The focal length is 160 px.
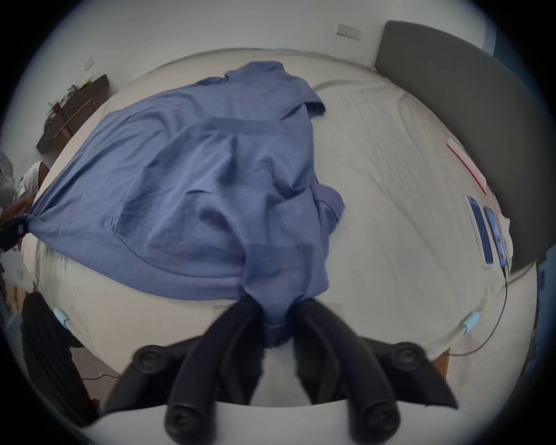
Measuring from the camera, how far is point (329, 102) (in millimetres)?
256

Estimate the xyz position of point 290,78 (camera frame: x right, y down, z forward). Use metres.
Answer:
(0.028, -0.321, 0.276)

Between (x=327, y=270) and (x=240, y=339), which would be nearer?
(x=240, y=339)

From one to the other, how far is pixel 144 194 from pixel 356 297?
0.800ft

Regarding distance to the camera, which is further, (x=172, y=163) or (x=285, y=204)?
(x=172, y=163)

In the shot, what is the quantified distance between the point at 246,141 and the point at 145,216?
0.143 m

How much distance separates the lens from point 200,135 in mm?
173

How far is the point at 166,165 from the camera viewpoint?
163mm

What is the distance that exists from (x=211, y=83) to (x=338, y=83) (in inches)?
13.29

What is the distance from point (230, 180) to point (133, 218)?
128 millimetres

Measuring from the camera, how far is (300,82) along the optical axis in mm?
251

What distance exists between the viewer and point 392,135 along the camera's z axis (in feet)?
0.752

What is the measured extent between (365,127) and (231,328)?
316 millimetres

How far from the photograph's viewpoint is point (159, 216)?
0.143m

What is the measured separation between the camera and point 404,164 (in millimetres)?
193

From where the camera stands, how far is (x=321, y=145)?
190 millimetres

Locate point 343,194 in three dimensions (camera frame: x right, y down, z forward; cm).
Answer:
(6.8, -2.9, 16.1)

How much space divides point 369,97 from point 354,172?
349 millimetres

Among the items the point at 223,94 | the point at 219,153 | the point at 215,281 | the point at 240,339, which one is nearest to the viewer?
the point at 240,339

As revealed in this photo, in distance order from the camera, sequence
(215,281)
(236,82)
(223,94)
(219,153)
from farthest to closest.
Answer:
(236,82) → (223,94) → (219,153) → (215,281)

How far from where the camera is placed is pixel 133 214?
144mm

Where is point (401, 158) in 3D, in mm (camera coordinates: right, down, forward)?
(196, -102, 200)

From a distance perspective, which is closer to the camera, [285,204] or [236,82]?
[285,204]
